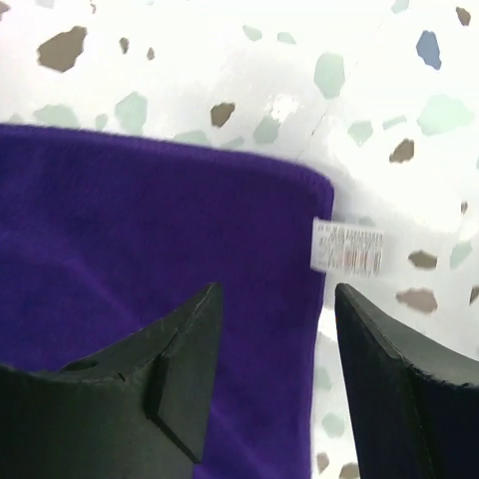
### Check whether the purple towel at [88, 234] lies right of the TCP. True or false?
false

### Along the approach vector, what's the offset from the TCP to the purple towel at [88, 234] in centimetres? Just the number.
4.2

